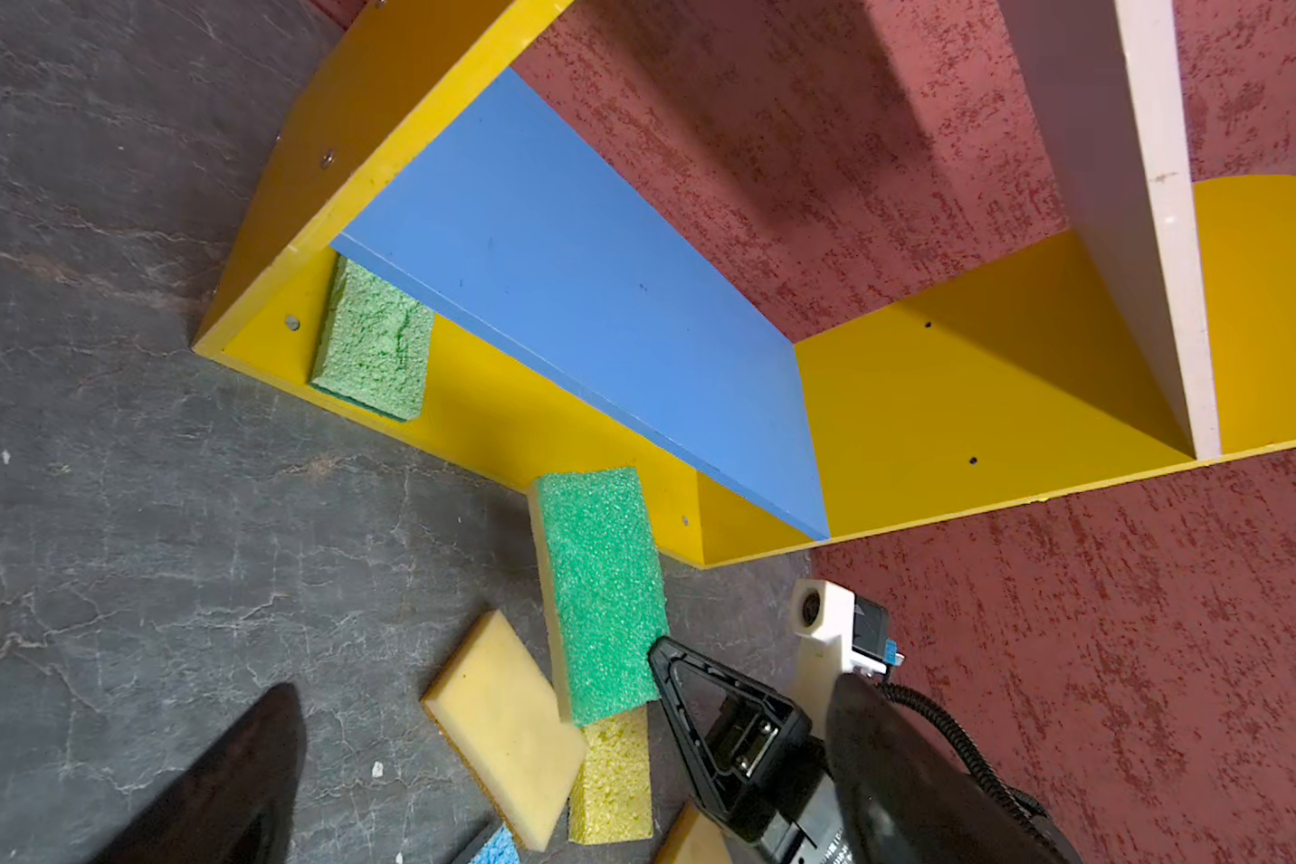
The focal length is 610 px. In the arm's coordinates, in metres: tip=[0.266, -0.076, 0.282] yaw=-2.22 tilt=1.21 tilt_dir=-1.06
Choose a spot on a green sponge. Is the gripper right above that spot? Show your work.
Green sponge: pixel (600, 596)
Where the gripper would land: (80, 761)
Offset right in the image ~ 0.181 m
Offset up in the image ~ 0.068 m
Image right, in the arm's axes = (cos(yaw), sin(yaw)) = (cos(-2.22), sin(-2.22)) = (-0.605, -0.797)
Image up, in the arm's axes = (-sin(yaw), cos(yaw)) = (0.797, -0.605)
Move = offset right * image right + offset up * image up = 0.181 * (-0.605, -0.797) + 0.068 * (0.797, -0.605) = (-0.055, -0.185) m
Goal = tip + move = (0.266, -0.076) + (-0.055, -0.185) = (0.211, -0.261) m
Length of the move = sqrt((-0.055)**2 + (-0.185)**2) = 0.193 m
Lined up (within 0.02 m)? 0.193 >= 0.02, so no
